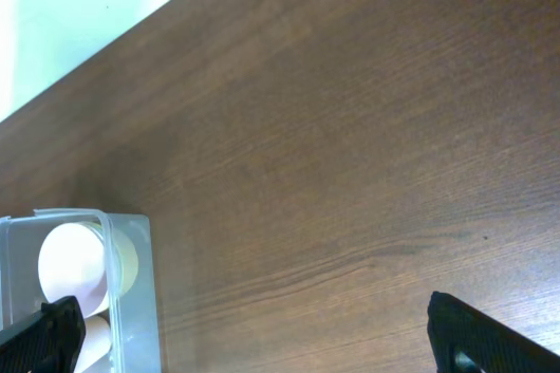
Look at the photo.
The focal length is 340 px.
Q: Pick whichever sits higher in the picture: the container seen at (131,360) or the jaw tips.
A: In the picture, the jaw tips appear higher than the container seen at (131,360).
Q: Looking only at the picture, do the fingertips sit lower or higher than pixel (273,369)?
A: In the picture, the fingertips appear higher than pixel (273,369).
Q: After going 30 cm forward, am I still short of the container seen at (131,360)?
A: Nope
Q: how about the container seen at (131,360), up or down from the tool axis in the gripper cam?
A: Needs to go down.
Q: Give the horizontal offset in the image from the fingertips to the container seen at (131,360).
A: Probably 14.0 cm to the left.
